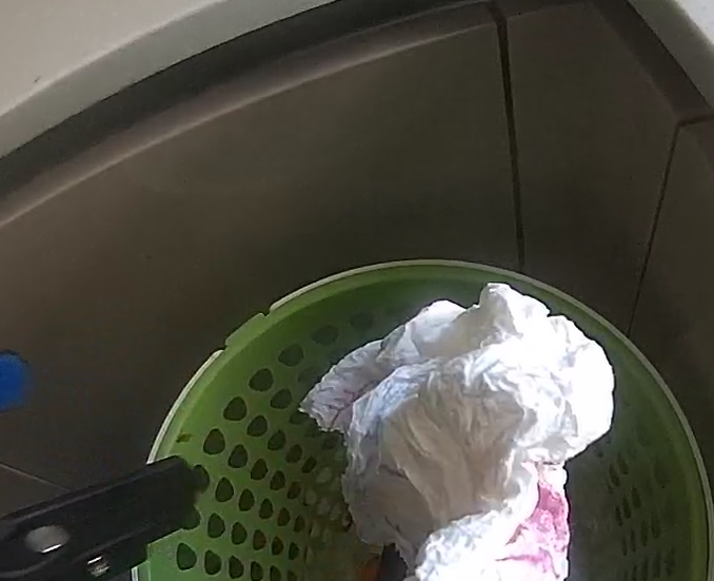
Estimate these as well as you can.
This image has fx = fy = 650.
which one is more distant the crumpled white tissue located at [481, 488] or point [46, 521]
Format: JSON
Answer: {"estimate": "point [46, 521]"}
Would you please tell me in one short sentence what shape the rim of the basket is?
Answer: The rim of the basket is round.
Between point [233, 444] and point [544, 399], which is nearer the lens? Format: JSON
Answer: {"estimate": "point [544, 399]"}
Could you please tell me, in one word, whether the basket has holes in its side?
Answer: Yes
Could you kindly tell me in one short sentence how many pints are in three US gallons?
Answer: There are 24 US pints in three US gallons.
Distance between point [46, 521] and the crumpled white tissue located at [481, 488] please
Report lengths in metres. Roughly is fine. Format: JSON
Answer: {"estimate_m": 0.08}
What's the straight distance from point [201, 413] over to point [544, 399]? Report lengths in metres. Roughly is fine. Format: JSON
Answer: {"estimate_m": 0.26}
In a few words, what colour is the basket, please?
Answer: Green with a pale rim
